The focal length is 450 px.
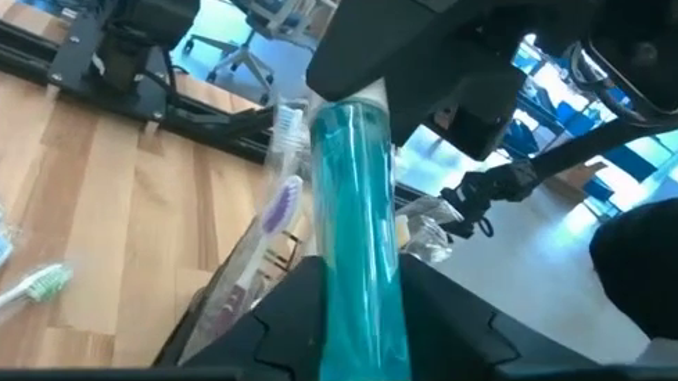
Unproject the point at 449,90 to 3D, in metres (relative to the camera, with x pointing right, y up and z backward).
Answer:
(0.038, 0.035, -0.158)

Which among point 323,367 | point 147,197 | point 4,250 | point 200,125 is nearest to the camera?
point 323,367

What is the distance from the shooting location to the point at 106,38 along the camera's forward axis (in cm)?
46.8

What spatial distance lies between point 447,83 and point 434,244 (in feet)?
0.316

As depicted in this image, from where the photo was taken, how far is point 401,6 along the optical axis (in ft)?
0.396

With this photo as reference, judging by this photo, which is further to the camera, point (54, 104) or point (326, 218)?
point (54, 104)

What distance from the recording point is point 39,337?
27.8 cm

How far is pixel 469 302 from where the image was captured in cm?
7.9

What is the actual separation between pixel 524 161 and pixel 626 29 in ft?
2.103

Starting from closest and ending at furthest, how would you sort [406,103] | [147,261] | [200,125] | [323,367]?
[323,367], [406,103], [147,261], [200,125]

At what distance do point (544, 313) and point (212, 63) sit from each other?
2.702m

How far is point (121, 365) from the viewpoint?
29.6cm

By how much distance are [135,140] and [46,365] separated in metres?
0.281

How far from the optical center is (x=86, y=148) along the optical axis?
0.437 meters

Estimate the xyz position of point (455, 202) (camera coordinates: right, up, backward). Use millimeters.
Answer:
(210, -23, -822)

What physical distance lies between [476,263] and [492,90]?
289.7 centimetres

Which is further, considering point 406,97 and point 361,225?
point 406,97

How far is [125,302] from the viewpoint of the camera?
1.093 feet

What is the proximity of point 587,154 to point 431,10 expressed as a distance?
0.679m

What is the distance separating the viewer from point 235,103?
712 mm

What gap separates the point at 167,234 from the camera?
41.3 cm

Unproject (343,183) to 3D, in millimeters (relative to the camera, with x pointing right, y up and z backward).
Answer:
(1, 2, -103)

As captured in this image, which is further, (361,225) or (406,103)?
(406,103)
